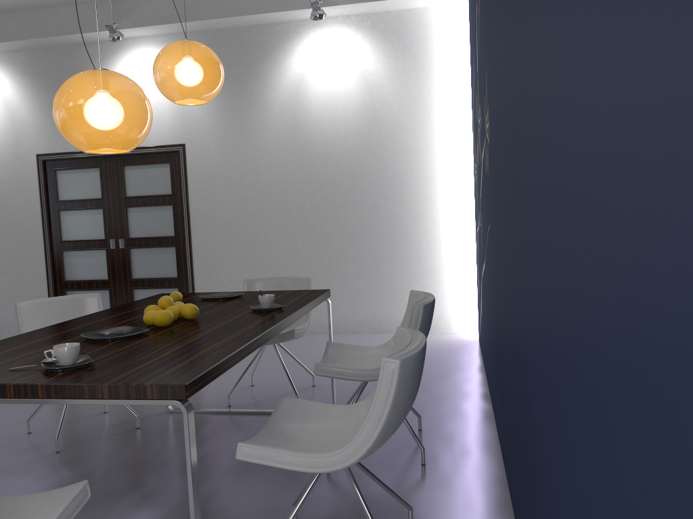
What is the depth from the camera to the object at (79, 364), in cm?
198.1
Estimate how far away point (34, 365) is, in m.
1.966
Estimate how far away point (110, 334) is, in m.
2.478
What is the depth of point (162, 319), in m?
2.599
